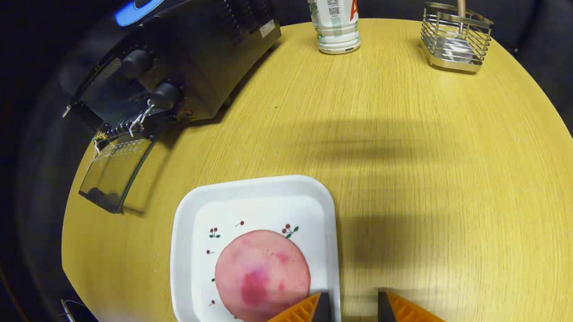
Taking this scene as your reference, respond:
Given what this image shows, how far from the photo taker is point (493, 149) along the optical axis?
147 millimetres

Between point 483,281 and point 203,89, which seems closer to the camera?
point 483,281

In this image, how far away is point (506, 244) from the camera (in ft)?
0.325

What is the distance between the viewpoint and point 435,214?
0.453ft

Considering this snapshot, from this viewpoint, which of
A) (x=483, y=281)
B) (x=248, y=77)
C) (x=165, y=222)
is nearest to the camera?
(x=483, y=281)

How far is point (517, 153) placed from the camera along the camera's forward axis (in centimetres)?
13.4

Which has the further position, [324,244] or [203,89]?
[203,89]

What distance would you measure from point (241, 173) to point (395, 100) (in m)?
0.180

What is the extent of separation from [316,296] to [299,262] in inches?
1.40

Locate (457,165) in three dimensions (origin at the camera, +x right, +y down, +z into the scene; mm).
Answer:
(140, -2, 153)

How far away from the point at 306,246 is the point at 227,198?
0.094 m

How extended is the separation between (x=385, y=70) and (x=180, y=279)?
35.1 cm

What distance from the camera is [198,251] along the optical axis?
19.7 cm

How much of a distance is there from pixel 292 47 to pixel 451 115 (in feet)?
1.022

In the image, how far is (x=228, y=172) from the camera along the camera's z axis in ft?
0.778

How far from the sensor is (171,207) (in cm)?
24.9

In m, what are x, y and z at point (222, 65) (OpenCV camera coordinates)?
(-0.089, -0.139, 0.259)

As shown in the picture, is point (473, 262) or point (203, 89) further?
point (203, 89)

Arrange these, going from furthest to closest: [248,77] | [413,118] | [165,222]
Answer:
[248,77], [165,222], [413,118]

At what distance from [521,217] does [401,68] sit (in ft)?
0.800

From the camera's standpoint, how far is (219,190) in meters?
0.213

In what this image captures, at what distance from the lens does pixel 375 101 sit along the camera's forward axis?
224 millimetres

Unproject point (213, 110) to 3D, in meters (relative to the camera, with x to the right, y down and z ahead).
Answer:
(-0.093, -0.073, 0.269)
